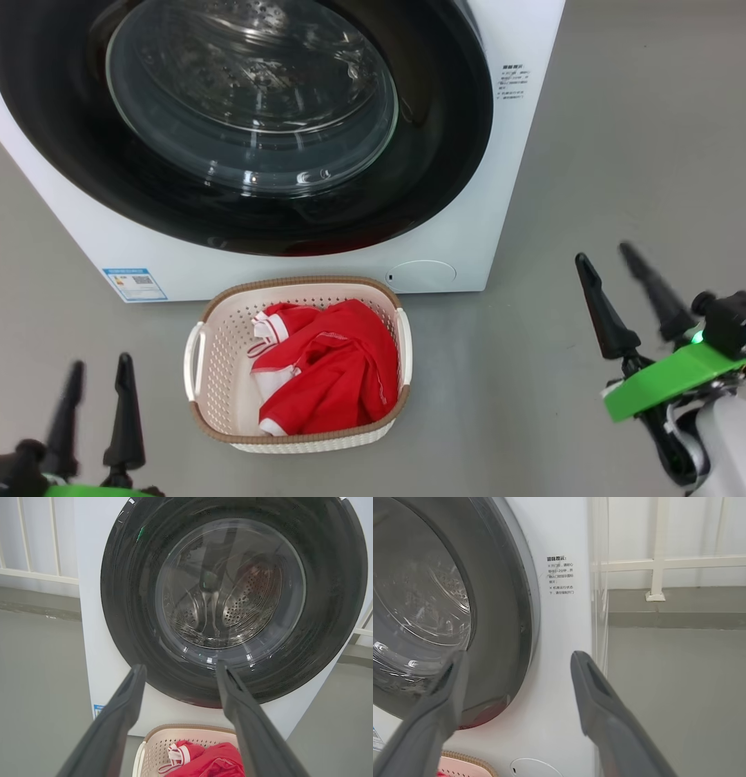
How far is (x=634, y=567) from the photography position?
100.6cm

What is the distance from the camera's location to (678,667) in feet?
2.837

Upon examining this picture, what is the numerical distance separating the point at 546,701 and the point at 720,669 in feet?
2.187

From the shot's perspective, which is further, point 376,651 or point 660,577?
point 660,577

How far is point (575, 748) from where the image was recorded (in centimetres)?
42.4

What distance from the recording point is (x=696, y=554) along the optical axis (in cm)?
101.3

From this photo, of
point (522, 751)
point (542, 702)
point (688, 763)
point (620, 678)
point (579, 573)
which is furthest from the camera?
point (620, 678)

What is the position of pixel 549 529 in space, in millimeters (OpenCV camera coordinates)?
(-10, -109, 267)

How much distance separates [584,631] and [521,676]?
0.092 m

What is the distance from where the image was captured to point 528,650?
0.301 meters

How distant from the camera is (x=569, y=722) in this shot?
1.308 ft

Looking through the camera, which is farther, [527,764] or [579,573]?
[527,764]

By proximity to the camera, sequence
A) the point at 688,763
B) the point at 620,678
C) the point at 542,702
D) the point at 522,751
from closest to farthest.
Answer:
1. the point at 542,702
2. the point at 522,751
3. the point at 688,763
4. the point at 620,678

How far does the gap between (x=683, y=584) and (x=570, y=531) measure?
1.000 metres

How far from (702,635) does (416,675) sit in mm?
946

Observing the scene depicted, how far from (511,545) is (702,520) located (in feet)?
3.044

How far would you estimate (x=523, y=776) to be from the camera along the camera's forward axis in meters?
0.494

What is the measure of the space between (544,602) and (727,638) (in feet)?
2.964

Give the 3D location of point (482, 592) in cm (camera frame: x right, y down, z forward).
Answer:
(-8.3, -4.7, 27.6)

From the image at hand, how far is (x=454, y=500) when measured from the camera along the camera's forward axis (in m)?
0.233

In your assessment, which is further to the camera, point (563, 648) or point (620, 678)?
point (620, 678)

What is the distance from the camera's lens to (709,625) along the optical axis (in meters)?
1.045

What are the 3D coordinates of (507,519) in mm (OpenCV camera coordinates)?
(-50, -115, 250)
